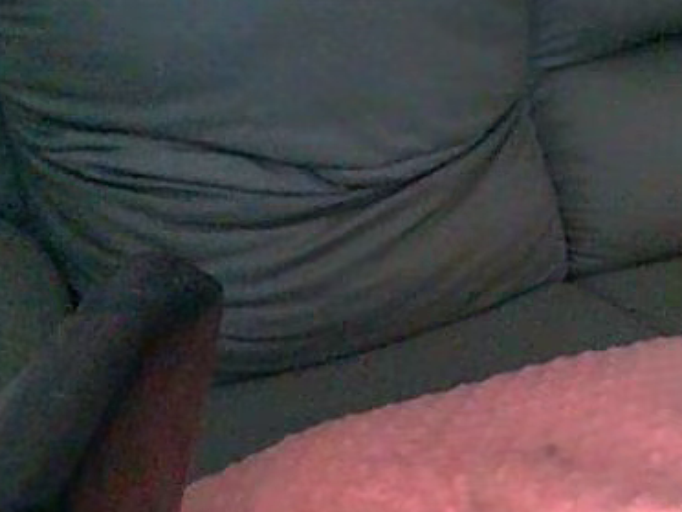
Out of the spot at pixel (72, 344) and the spot at pixel (318, 68), the one further from the camera is the spot at pixel (318, 68).
Depth-wise, of the spot at pixel (593, 327) and the spot at pixel (651, 445), the nearer is the spot at pixel (651, 445).
Depth-wise, the spot at pixel (65, 131) exceeds the spot at pixel (164, 283) by 47.4 cm.
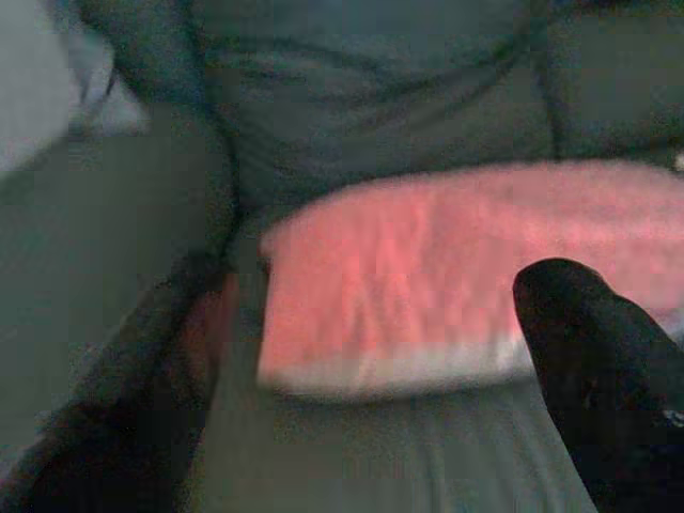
Out of the spot at pixel (342, 206) and the spot at pixel (253, 81), the one further from the camera is the spot at pixel (253, 81).
Depth-wise, of the spot at pixel (320, 336) and the spot at pixel (404, 192), the nearer is the spot at pixel (320, 336).
Depth-wise, the spot at pixel (257, 129) exceeds the spot at pixel (42, 288) by 30.9 cm.
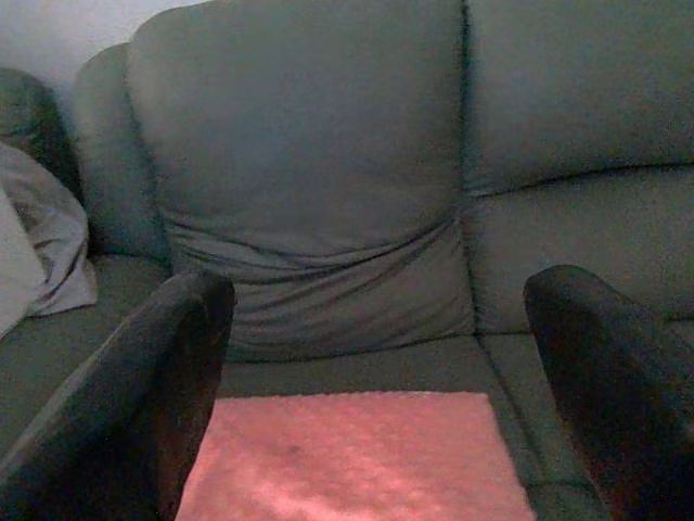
Out of the spot at pixel (613, 46) and the spot at pixel (89, 228), the one further from the camera is the spot at pixel (89, 228).
